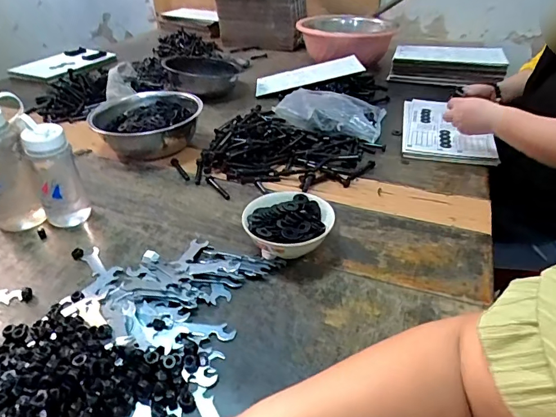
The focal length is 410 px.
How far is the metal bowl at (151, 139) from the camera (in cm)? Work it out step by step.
Edge pixels: (86, 121), (197, 121)
Actual span: about 26.5 cm
Span in pixels = 197 - 86 = 111 px
Distance = focal length * actual span / span in pixels = 410 * 26.5 / 111 = 97.9 cm
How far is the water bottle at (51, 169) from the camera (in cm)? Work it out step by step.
Edge pixels: (39, 123), (74, 226)
Actual span: about 18.1 cm
Span in pixels = sqrt((74 - 39)^2 + (226 - 123)^2) = 109 px
Distance = focal length * actual span / span in pixels = 410 * 18.1 / 109 = 68.1 cm
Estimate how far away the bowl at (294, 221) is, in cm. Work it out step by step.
Edge pixels: (241, 224), (334, 224)
Actual span: about 14.5 cm
Span in pixels = 334 - 241 = 93 px
Distance = focal length * actual span / span in pixels = 410 * 14.5 / 93 = 63.9 cm
